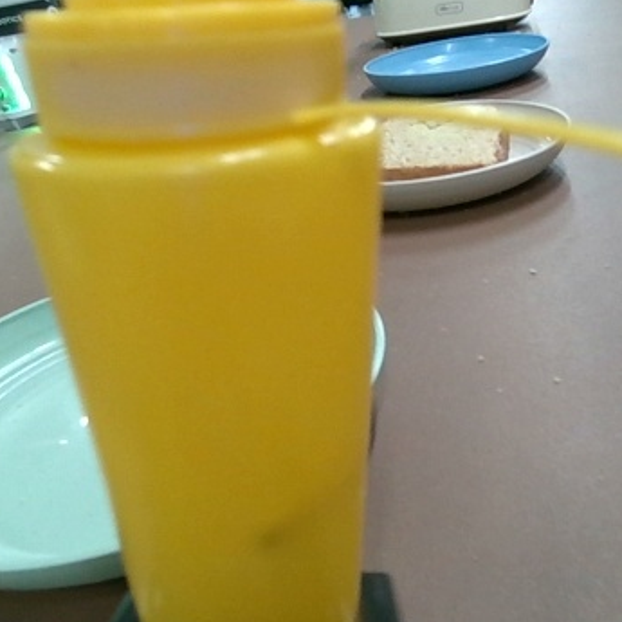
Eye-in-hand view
The side of the image the yellow squeeze bottle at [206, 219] must move toward to reach the bread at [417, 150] is the right.
the depth move for the bread to reach the yellow squeeze bottle, relative to the camera, is closer
